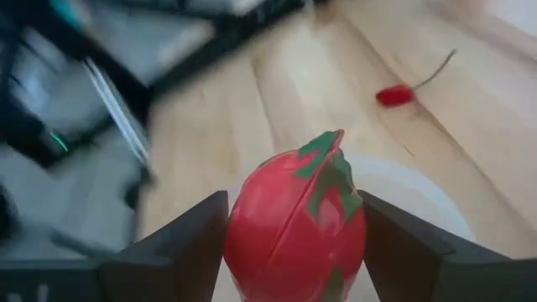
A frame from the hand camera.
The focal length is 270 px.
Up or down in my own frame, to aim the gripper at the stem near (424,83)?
up
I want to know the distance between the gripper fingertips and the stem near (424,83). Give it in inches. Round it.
about 8 inches
